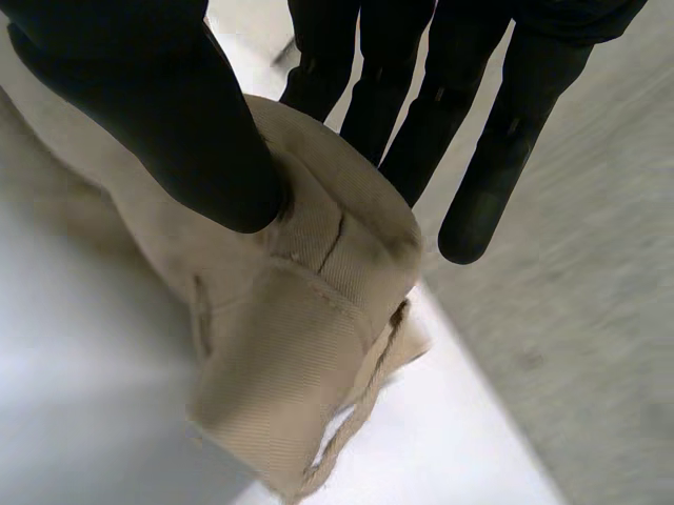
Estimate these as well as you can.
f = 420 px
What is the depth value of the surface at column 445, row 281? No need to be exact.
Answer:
66 cm
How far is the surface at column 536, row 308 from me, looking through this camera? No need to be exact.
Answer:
57 cm
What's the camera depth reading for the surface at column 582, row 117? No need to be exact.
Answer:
54 cm
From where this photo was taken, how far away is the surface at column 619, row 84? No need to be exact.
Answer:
52 cm
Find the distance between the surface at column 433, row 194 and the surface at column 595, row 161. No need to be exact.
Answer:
23 cm
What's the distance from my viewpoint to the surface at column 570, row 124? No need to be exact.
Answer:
55 cm
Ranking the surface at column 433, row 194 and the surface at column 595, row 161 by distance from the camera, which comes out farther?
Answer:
The surface at column 433, row 194
